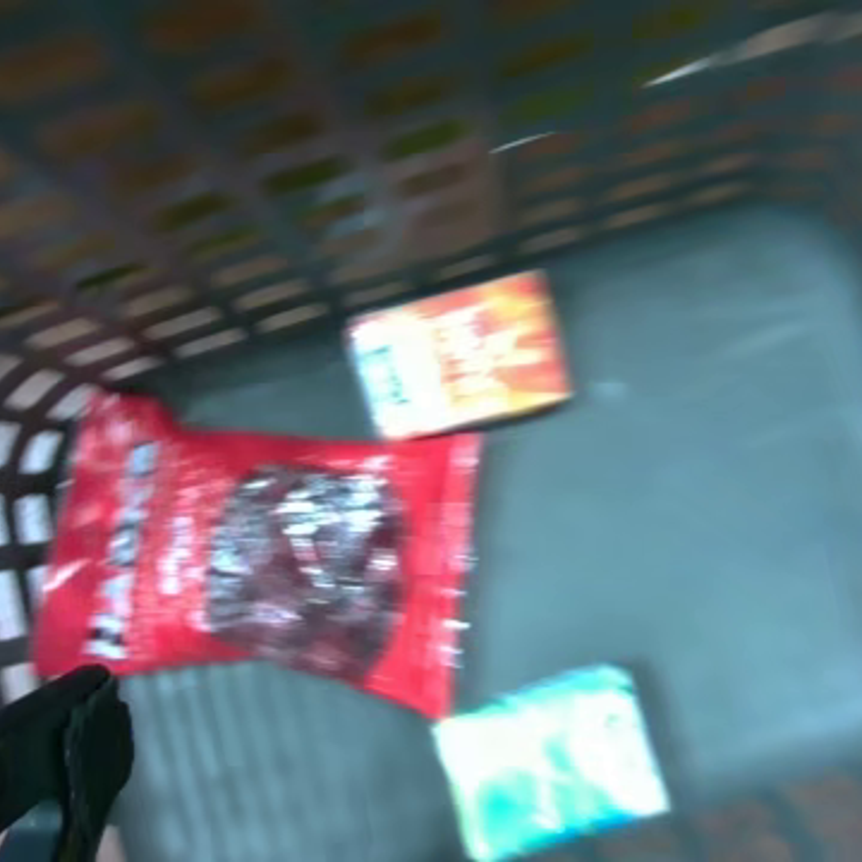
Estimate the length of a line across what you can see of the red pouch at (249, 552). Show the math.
Physical size ~ 16.6 cm
Endpoints: (57, 532), (462, 575)
Apparent size = sqrt((462 - 57)**2 + (575 - 532)**2) = 407 px
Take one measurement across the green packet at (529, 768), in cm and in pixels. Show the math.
Physical size ~ 7.5 cm
Endpoints: (453, 791), (644, 734)
Apparent size = sqrt((644 - 453)**2 + (791 - 734)**2) = 199 px
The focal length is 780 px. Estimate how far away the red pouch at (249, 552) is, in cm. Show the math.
Distance from the camera = focal length * physical size / apparent size = 780 * 16.6 / 407 = 31.8 cm
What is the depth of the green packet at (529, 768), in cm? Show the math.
Distance from the camera = focal length * physical size / apparent size = 780 * 7.5 / 199 = 29.4 cm
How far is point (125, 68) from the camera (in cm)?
16.7
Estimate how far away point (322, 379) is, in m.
0.341
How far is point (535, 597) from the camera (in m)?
0.326
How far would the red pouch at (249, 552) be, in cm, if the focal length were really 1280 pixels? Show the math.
Distance from the camera = focal length * physical size / apparent size = 1280 * 16.6 / 407 = 52.2 cm
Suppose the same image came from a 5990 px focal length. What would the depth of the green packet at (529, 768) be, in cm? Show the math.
Distance from the camera = focal length * physical size / apparent size = 5990 * 7.5 / 199 = 225.8 cm
